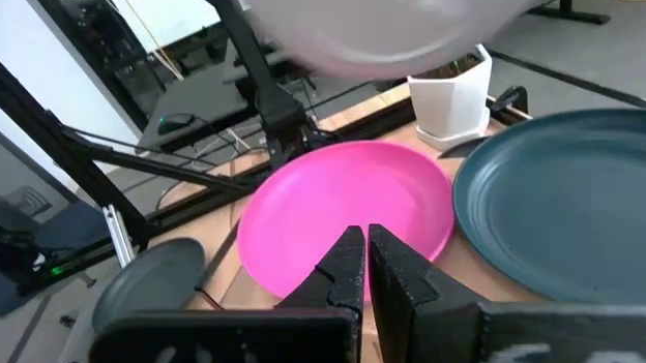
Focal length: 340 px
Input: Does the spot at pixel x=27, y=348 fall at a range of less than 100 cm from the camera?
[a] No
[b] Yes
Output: [a] No
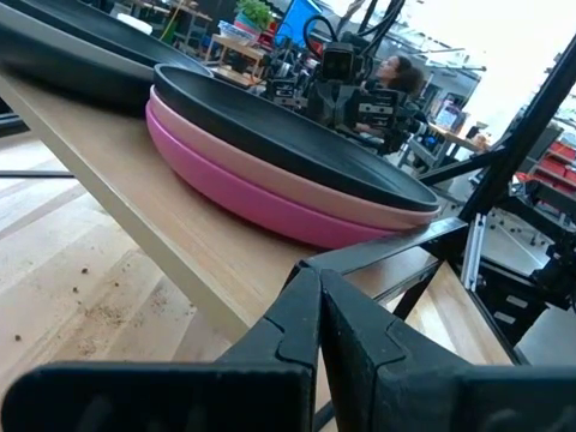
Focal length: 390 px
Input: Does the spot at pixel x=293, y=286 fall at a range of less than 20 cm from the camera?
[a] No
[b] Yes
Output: [b] Yes
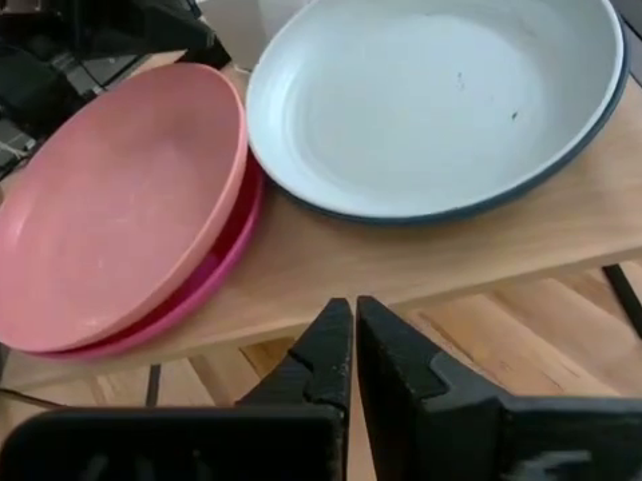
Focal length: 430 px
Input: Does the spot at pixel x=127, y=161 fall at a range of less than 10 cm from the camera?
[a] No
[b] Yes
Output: [a] No
